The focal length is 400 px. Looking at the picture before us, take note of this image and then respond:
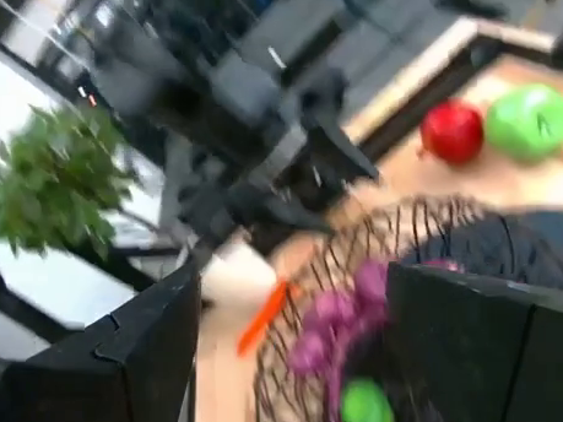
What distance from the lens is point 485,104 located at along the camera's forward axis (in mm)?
599

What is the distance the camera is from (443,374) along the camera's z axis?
0.085 metres

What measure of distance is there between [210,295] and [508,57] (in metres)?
0.597

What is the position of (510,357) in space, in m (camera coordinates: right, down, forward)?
(0.037, 0.024, 0.066)

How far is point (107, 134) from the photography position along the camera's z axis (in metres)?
0.518

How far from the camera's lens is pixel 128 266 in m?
0.740

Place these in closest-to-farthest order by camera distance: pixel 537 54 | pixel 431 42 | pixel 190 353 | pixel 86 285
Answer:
1. pixel 190 353
2. pixel 537 54
3. pixel 431 42
4. pixel 86 285

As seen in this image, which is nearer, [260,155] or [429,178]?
[260,155]

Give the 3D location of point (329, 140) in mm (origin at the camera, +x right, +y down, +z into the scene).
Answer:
(39, -58, 330)

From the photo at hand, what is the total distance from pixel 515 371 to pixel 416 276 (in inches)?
1.20

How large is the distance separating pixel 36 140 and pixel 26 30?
11.749 feet

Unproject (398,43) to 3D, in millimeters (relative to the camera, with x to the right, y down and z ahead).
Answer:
(857, -1237, 2970)

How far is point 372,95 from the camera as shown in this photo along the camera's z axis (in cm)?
277.4

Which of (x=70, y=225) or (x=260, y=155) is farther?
(x=70, y=225)

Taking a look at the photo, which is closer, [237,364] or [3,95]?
[237,364]

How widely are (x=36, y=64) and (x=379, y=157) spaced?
371.0 cm

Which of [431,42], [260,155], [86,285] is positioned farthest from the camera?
[86,285]

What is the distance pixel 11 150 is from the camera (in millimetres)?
456

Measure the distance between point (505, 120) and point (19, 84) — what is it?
12.754 ft

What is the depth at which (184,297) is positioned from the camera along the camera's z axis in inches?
3.38

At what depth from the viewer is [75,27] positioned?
3238 millimetres

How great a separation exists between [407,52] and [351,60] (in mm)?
692

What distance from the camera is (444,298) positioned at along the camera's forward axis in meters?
0.083
